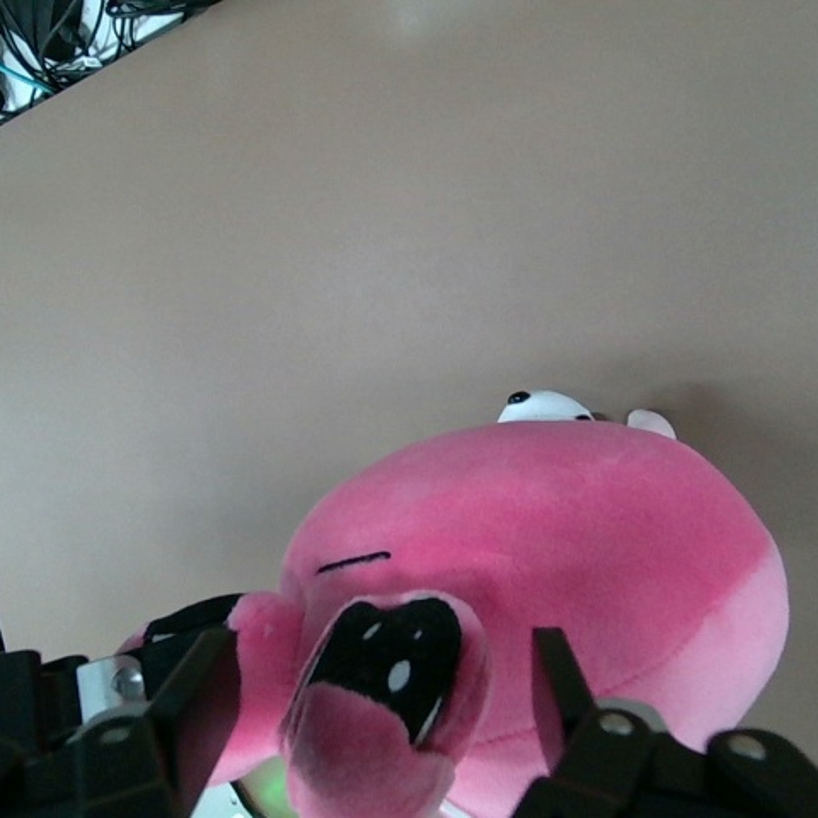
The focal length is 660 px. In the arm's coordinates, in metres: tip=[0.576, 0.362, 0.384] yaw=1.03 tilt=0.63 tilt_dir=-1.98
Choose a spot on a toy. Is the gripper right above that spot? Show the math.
Toy: at (484, 535)
Where the gripper would land: (383, 651)
Offset right in the image: about 0.008 m
Offset up in the image: about 0.021 m
Image right, in the arm's axes = (cos(yaw), sin(yaw)) = (cos(1.03), sin(1.03)) = (0.515, 0.857)
Image up, in the arm's axes = (-sin(yaw), cos(yaw)) = (-0.857, 0.515)
Move = offset right * image right + offset up * image up = 0.008 * (0.515, 0.857) + 0.021 * (-0.857, 0.515) = (-0.014, 0.018) m
Target = tip + move = (0.576, 0.362) + (-0.014, 0.018) = (0.562, 0.380) m
Distance to move = sqrt((-0.014)^2 + 0.018^2) = 0.023 m
Lined up (within 0.02 m)? 0.023 >= 0.02, so no
